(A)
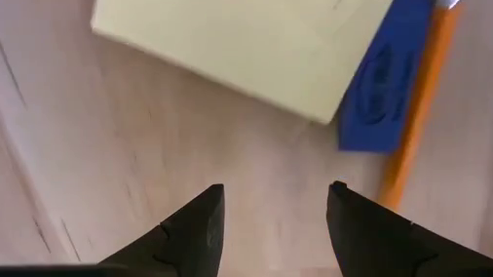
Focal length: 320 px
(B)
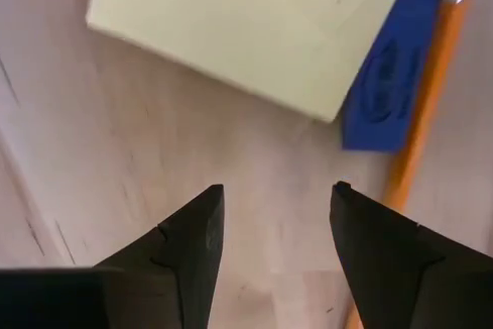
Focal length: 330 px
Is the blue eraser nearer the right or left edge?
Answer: right
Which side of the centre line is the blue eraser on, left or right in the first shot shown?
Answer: right
